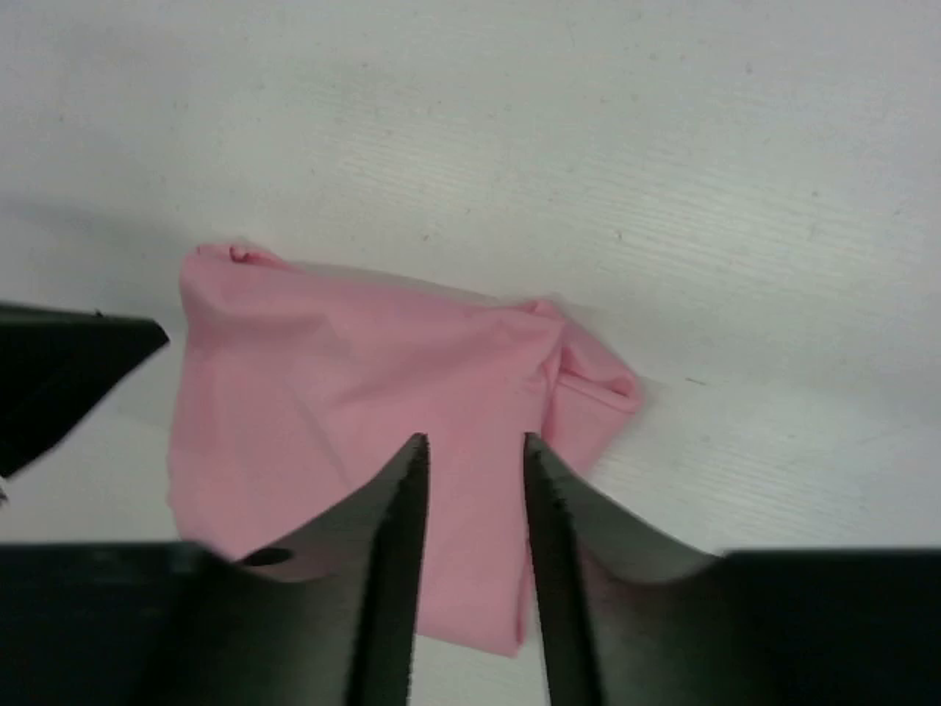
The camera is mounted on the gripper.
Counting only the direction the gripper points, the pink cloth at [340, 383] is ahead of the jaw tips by 11.5 cm.
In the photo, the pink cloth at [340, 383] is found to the left of the gripper.
